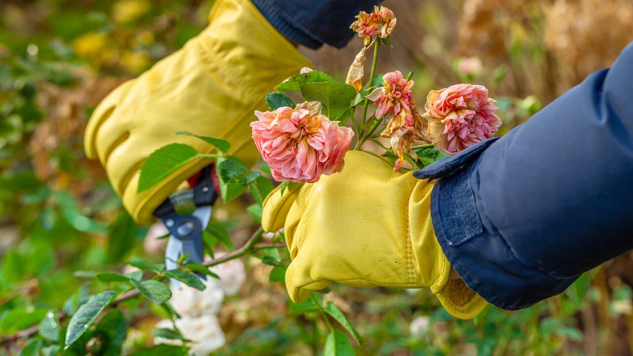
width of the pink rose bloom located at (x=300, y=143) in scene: 6.4 centimeters
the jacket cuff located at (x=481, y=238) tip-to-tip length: 11.8 centimeters
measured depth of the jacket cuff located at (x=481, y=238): 57.5 centimeters
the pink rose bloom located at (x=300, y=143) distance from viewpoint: 56.9 centimeters
